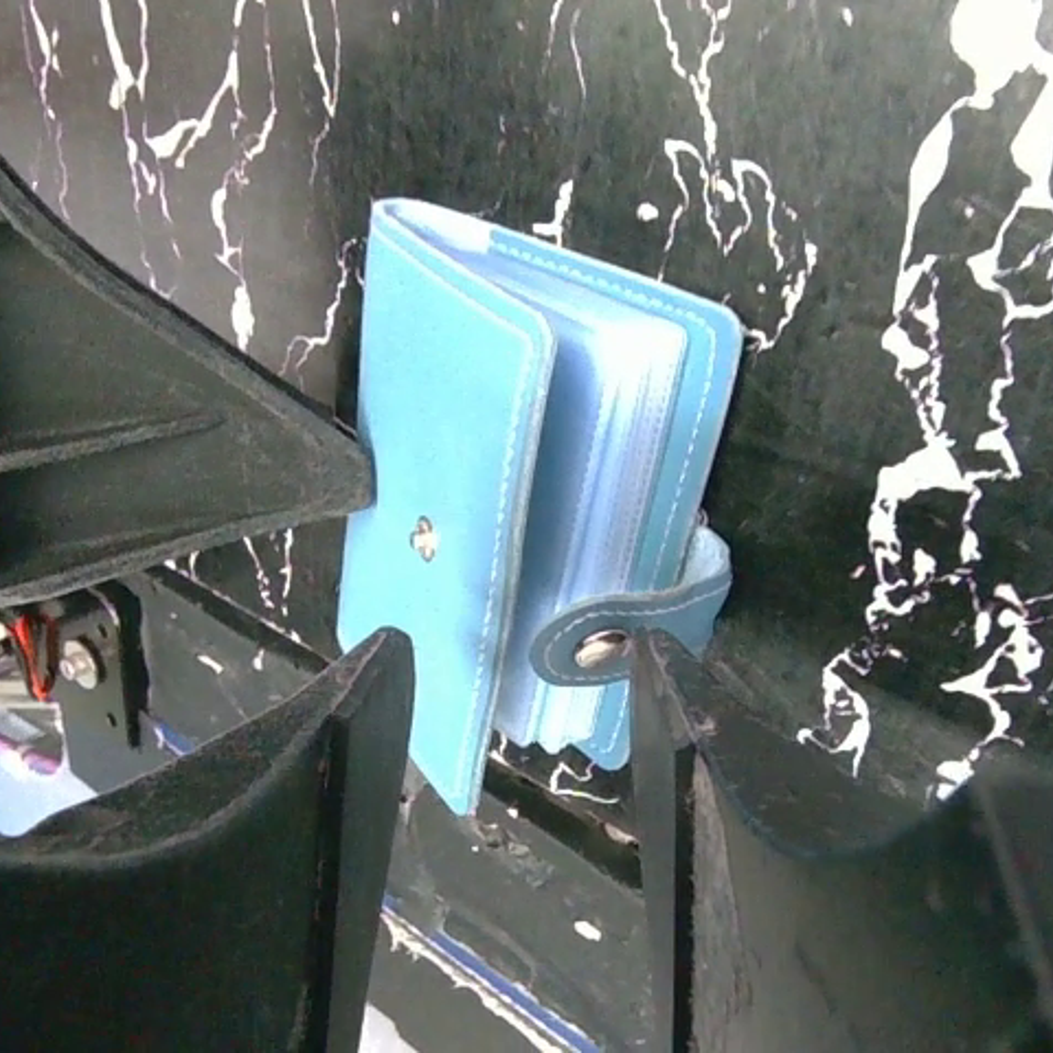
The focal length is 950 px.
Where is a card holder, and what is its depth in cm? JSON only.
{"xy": [547, 367], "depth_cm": 14.7}
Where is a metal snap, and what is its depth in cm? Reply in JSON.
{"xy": [606, 646], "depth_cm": 17.1}
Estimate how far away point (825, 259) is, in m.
0.155
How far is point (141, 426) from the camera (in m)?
0.171
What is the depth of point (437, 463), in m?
0.174
